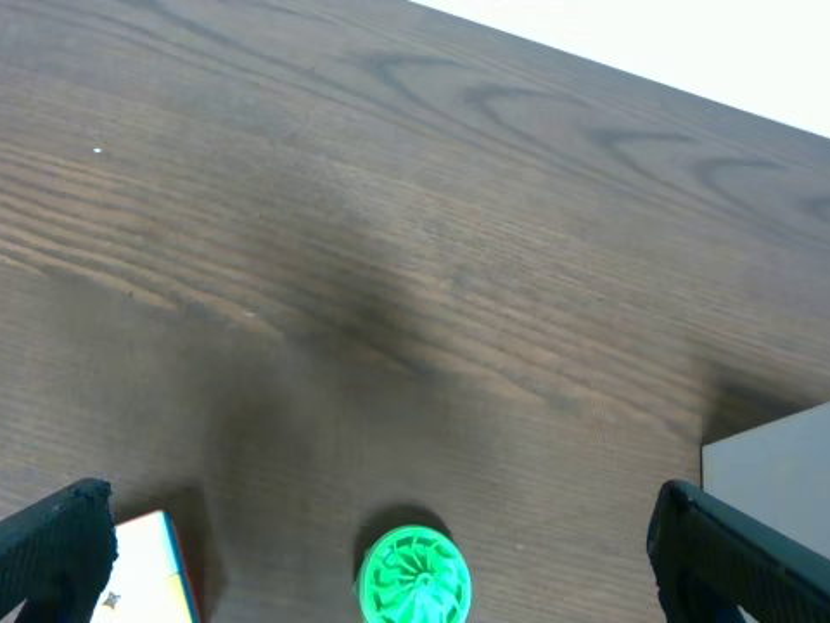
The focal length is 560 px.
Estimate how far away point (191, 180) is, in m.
0.359
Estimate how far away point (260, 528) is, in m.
0.273
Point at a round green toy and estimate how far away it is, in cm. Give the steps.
Pixel: (414, 573)
Opposite edges: (360, 574), (469, 574)
Size in the image = 469 - 360 = 109 px
Actual size ≈ 5.1 cm
Depth = focal length · actual size / size in the image = 560 · 5.1 / 109 = 26.2 cm
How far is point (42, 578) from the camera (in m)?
0.077
